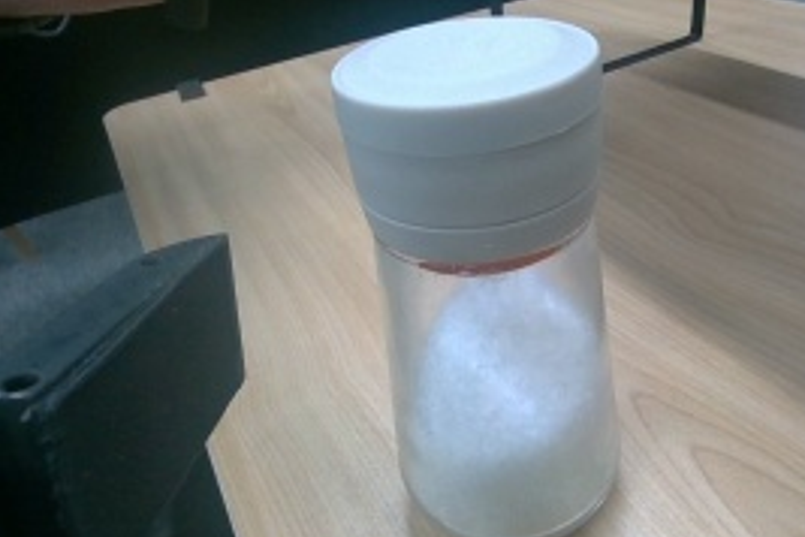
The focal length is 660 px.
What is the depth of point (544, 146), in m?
0.12
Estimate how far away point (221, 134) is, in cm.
47.7
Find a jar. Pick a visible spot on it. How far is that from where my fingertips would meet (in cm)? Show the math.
Where the fingertips would meet: pixel (538, 252), depth ~ 11.2 cm
Jar: pixel (468, 95), depth ~ 12.0 cm
Ahead = object depth - fingertip depth = 12.0 - 11.2 = 0.8 cm
Right of the fingertips ~ -1.2 cm
Down from the fingertips ~ -2.8 cm
Total distance = sqrt(ahead**2 + right**2 + down**2) = sqrt(0.8**2 + (-1.2)**2 + (-2.8)**2) = 3.1 cm
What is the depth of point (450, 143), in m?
0.12
